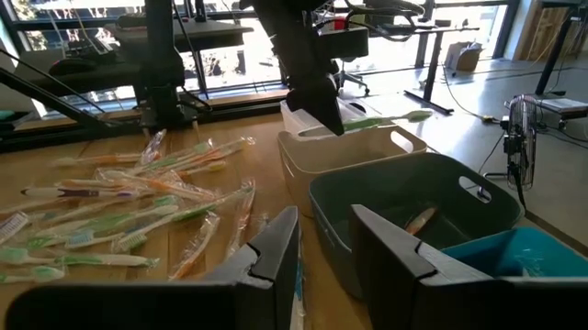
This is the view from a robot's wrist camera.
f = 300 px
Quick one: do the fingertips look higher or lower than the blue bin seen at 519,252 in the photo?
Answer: higher
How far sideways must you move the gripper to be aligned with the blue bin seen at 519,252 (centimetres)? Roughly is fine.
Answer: 21 cm to the right
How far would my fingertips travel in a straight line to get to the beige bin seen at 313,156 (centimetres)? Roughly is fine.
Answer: 40 cm
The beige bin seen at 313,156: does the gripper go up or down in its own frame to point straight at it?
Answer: down
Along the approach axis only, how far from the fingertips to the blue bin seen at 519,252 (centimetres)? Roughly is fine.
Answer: 15 cm
